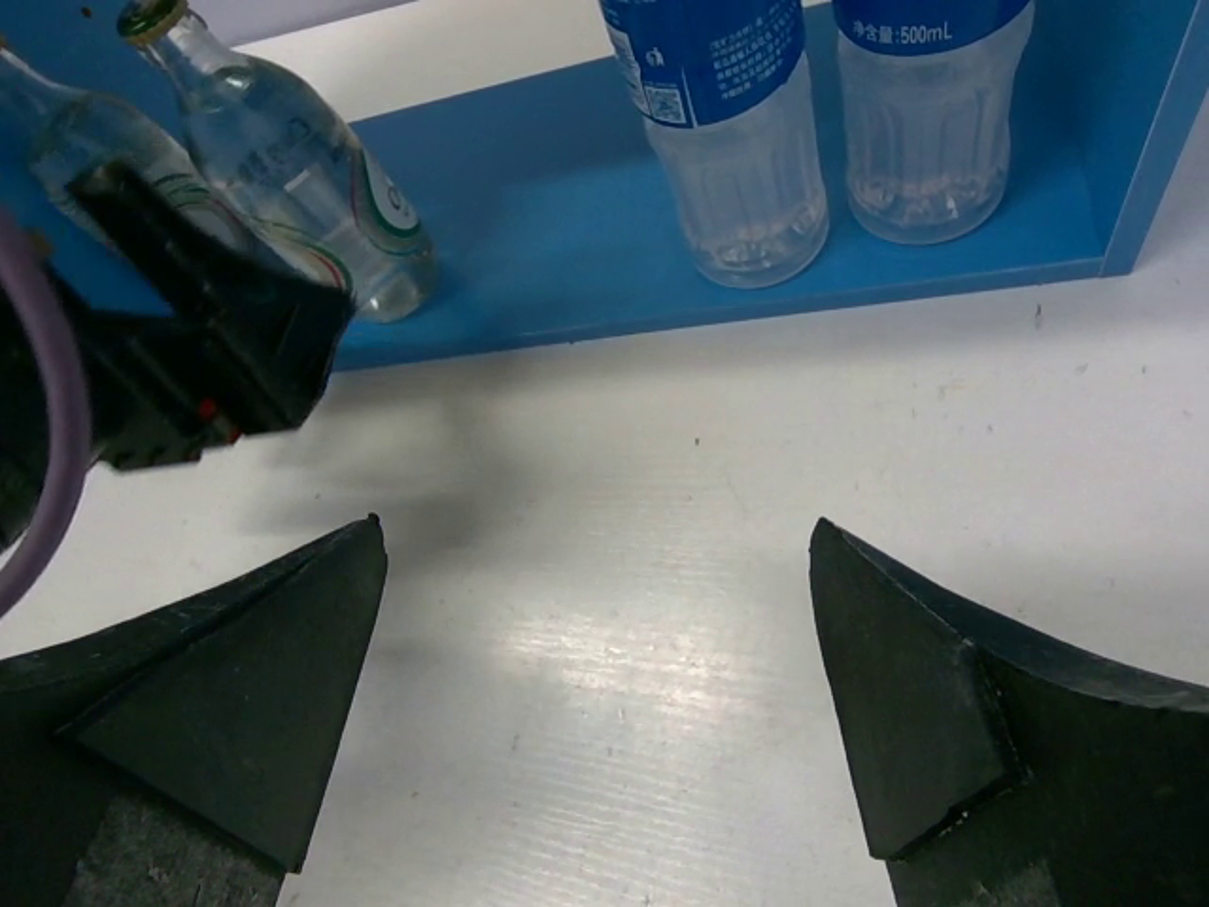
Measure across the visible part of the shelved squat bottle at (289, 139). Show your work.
Real size ≈ 5.9 cm
Edge pixels: (229, 200), (325, 104)
Size in the image = sqrt((325 - 229)^2 + (200 - 104)^2) = 136 px
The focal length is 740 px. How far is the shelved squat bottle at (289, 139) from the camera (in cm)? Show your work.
Depth = focal length * real size / size in the image = 740 * 5.9 / 136 = 32.1 cm
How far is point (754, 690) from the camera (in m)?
0.27
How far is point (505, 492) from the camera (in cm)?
34.1
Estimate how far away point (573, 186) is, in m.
0.41
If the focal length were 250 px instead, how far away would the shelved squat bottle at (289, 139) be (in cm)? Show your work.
Depth = focal length * real size / size in the image = 250 * 5.9 / 136 = 10.8 cm
